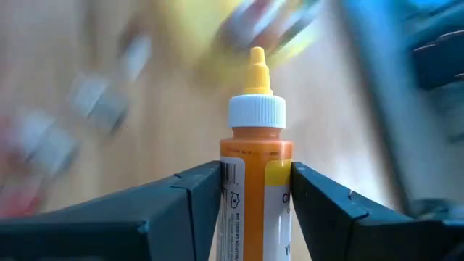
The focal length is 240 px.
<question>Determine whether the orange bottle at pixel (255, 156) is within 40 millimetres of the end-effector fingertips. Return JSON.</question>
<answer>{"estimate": true}</answer>
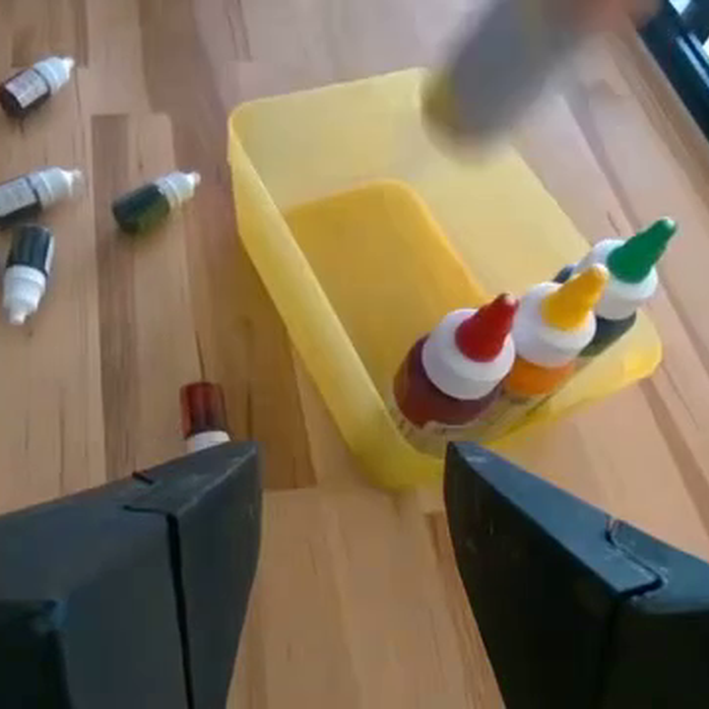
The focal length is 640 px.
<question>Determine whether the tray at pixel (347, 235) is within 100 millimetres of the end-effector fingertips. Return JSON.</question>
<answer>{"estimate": false}</answer>
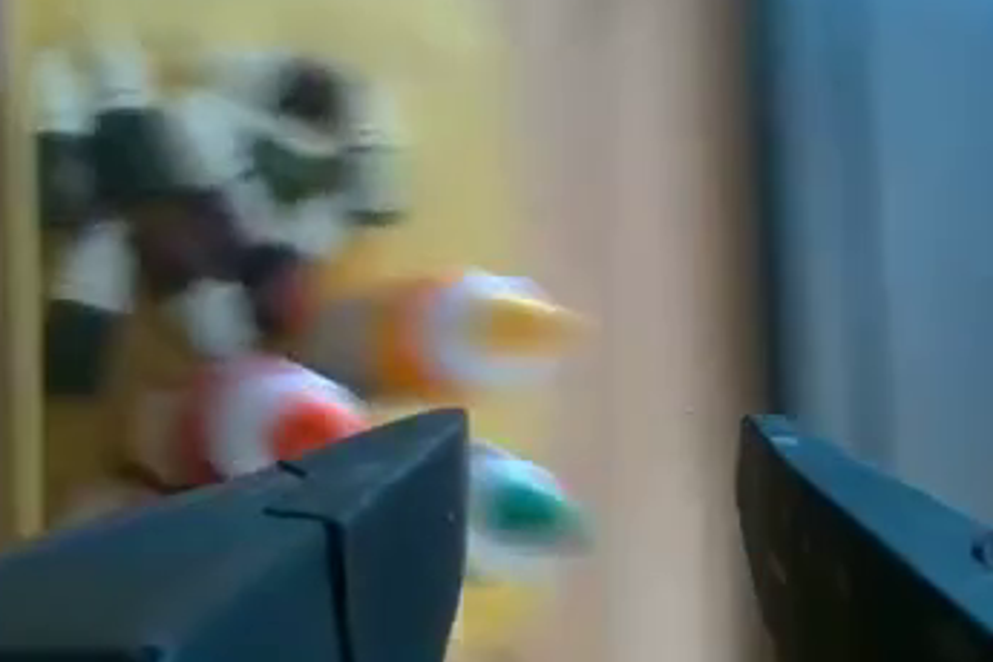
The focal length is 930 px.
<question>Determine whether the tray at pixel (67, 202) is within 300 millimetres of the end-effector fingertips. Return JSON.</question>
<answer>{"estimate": true}</answer>
